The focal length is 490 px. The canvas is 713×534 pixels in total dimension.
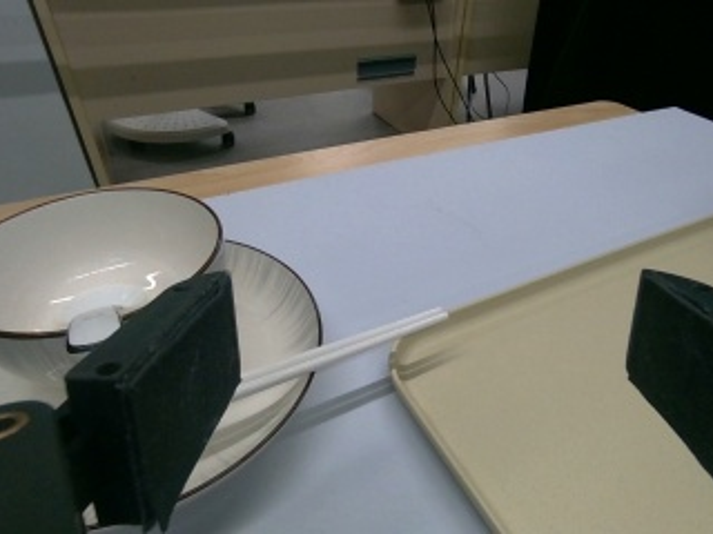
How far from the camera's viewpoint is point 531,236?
0.373m

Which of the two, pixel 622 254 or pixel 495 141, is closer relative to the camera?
pixel 622 254

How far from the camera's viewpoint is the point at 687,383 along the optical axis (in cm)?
7.7

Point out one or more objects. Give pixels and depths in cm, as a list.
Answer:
- plate (270, 312): 28.5 cm

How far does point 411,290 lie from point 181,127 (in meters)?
1.624

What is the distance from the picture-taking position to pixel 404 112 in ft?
6.326

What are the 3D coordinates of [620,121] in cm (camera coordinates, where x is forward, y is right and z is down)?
(57.8, 32.7, -18.1)

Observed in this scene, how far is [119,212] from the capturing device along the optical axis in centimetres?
27.1

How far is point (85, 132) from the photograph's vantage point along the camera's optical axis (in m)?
1.236

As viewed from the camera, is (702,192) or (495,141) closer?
(702,192)

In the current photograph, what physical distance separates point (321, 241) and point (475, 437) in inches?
7.34

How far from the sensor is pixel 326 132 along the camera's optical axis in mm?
1952

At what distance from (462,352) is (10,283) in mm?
231

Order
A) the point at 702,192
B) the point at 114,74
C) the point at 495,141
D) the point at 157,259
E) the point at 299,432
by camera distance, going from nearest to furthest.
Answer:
the point at 299,432, the point at 157,259, the point at 702,192, the point at 495,141, the point at 114,74

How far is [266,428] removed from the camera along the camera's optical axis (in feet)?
0.710

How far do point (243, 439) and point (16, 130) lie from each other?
1229 millimetres

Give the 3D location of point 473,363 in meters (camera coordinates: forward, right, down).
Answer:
(0.268, 0.066, 0.054)

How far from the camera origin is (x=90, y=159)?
127.1 centimetres
